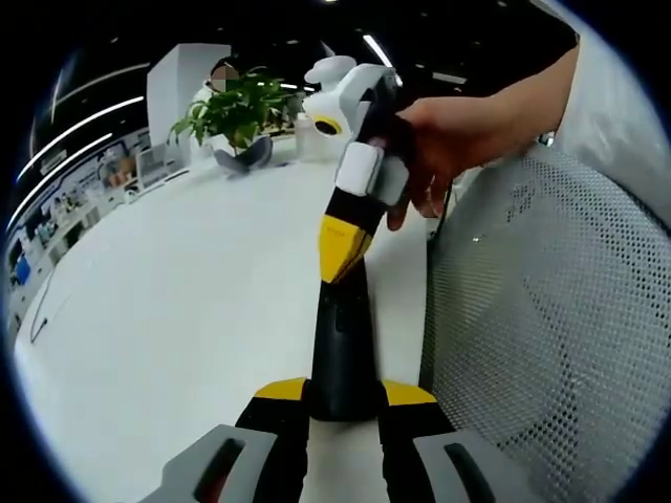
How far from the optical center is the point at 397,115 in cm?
12.3

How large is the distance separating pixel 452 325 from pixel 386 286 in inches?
2.64

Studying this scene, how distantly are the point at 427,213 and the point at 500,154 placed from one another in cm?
8.6

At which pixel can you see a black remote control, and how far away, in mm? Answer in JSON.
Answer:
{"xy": [342, 335], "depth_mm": 133}

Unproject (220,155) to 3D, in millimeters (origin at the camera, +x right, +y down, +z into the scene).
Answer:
(-322, -290, 441)

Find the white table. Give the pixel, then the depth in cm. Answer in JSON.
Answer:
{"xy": [178, 314], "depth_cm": 16.0}

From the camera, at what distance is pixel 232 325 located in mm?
157

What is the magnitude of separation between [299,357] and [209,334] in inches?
3.12

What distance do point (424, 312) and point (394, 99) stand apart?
0.568 feet

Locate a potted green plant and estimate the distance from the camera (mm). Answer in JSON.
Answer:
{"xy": [240, 110], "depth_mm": 438}

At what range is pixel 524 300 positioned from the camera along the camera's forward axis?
3.85 inches

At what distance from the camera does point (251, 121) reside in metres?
0.47

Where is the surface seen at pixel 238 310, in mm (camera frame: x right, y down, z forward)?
(-92, 35, 169)

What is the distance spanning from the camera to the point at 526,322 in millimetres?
90

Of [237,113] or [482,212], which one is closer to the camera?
[482,212]

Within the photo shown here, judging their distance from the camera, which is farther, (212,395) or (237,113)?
(237,113)

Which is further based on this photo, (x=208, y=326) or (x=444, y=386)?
(x=208, y=326)

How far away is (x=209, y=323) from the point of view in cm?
15.6

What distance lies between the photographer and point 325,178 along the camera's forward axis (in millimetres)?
432

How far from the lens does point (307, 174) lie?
0.46 meters
